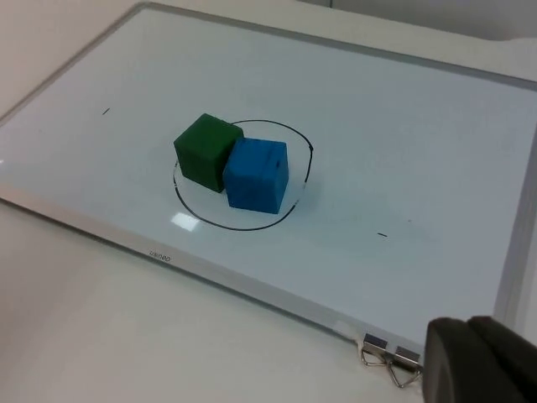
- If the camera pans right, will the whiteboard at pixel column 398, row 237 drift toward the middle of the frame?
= yes
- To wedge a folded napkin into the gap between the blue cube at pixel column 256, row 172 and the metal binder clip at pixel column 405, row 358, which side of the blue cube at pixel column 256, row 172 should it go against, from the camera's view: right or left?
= right
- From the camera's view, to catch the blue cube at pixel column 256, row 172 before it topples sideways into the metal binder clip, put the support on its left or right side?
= right
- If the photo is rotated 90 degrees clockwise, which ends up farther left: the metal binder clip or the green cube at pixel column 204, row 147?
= the metal binder clip
